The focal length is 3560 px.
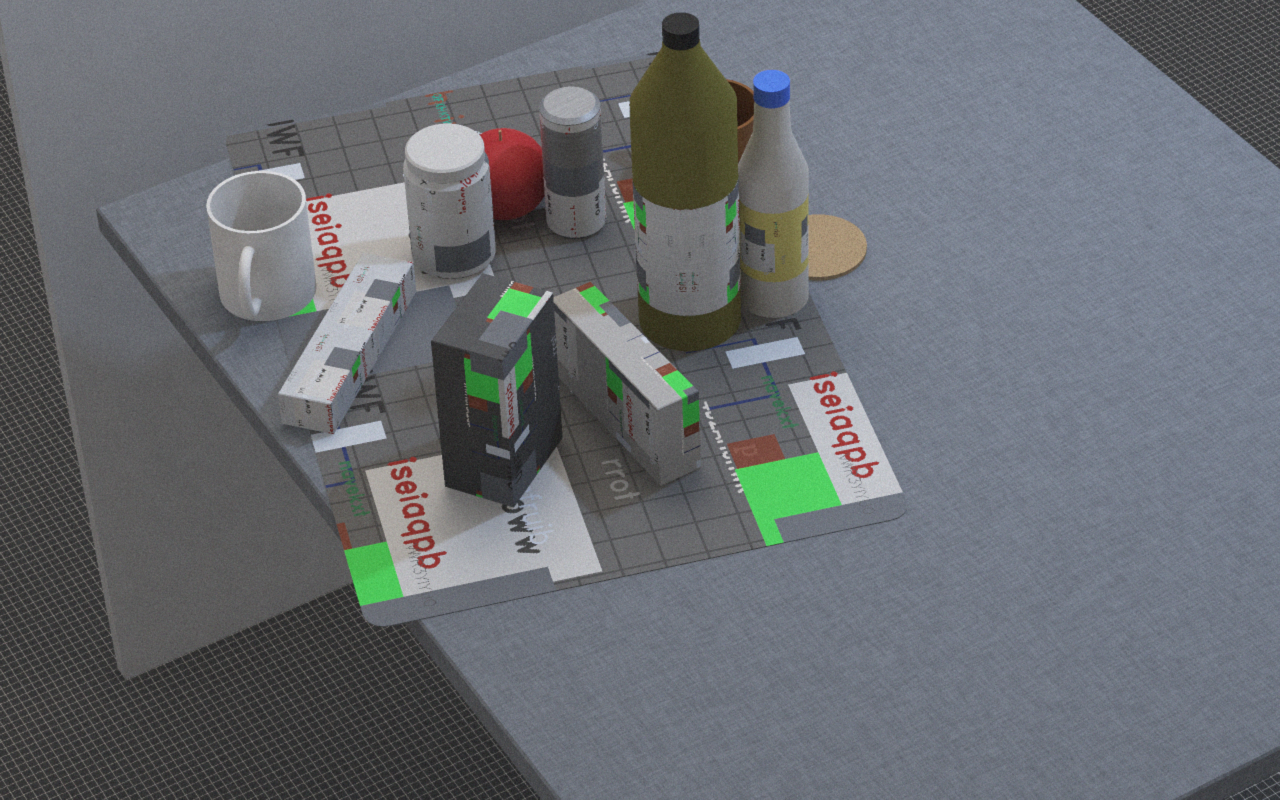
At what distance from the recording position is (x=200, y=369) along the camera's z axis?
11.746 feet

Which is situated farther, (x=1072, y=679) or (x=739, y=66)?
(x=739, y=66)

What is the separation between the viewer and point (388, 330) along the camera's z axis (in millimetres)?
3040

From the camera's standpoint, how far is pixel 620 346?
114.20 inches

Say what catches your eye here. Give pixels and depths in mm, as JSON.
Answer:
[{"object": "jar", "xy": [449, 201], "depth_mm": 3038}, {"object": "mug", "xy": [261, 245], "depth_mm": 3014}]

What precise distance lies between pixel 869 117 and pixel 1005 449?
1.506ft

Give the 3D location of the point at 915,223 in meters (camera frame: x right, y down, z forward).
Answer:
(0.243, -0.156, 3.140)

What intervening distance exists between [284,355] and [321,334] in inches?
2.09

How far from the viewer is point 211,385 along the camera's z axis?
3601mm

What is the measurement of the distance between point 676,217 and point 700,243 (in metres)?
0.035

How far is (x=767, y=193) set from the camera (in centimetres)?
296.0

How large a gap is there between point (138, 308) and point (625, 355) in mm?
769

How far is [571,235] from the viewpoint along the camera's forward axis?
3.131 m

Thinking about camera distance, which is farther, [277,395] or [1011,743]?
[277,395]

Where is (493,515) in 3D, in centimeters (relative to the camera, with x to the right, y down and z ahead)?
(-11.9, 9.4, 288.1)

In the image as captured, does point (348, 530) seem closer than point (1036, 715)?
No

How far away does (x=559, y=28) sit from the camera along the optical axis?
3569 mm

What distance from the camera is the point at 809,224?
3136 millimetres
